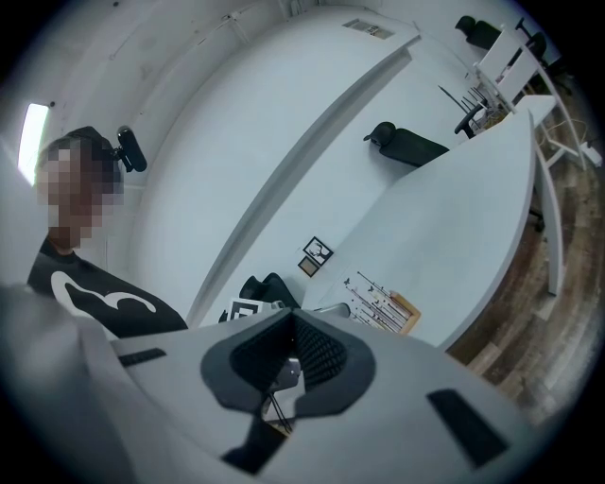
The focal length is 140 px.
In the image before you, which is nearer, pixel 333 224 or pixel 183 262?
pixel 333 224

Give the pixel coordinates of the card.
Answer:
(375, 305)

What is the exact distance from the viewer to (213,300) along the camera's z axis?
4.570ft

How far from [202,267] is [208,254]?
16.0 cm

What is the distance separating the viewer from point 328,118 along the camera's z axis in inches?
35.22

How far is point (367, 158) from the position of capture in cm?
92.8

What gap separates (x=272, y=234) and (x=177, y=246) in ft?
3.51

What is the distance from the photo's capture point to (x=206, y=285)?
4.258 ft

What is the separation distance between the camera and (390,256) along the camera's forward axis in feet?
1.27

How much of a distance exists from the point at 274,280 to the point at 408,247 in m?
0.91

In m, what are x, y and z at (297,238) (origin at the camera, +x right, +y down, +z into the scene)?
(-0.012, -0.021, 1.120)

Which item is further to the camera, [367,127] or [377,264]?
[367,127]

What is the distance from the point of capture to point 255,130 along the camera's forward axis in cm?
91.8

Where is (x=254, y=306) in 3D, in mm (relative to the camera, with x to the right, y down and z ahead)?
(-65, 97, 197)

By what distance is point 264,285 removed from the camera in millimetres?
1028

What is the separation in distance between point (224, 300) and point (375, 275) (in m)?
1.49

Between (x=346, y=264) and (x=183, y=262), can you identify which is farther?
(x=183, y=262)

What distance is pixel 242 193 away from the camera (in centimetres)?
101.4
